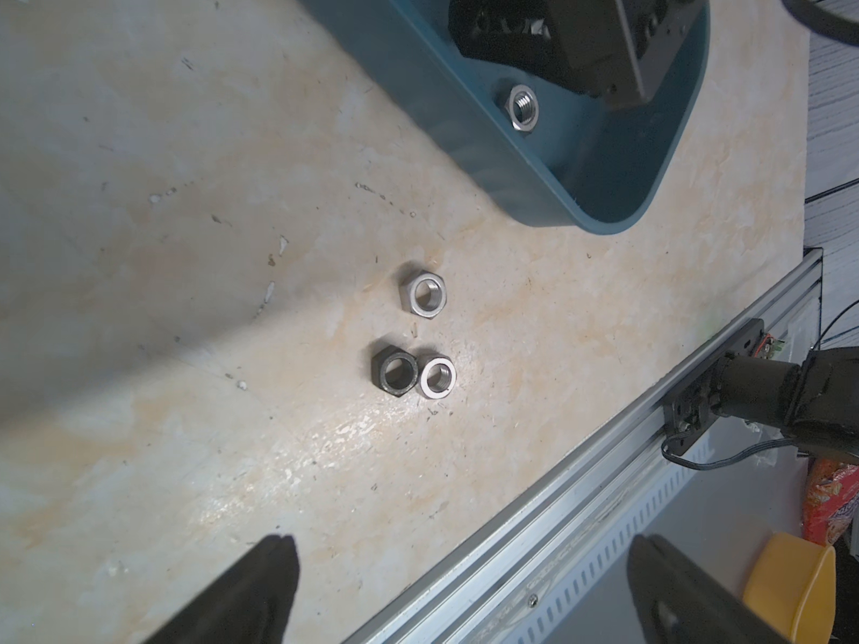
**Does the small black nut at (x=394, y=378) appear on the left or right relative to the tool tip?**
It's left for the small black nut at (x=394, y=378).

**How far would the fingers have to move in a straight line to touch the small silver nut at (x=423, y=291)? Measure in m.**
The gap is 0.140 meters.

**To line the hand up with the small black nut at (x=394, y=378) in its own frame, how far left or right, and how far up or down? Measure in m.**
Shift 0.032 meters to the left and 0.023 meters down.

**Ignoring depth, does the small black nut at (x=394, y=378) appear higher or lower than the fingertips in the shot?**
In the shot, the small black nut at (x=394, y=378) appears higher than the fingertips.

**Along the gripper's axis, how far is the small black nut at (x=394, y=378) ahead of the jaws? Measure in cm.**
The small black nut at (x=394, y=378): 11.2 centimeters.

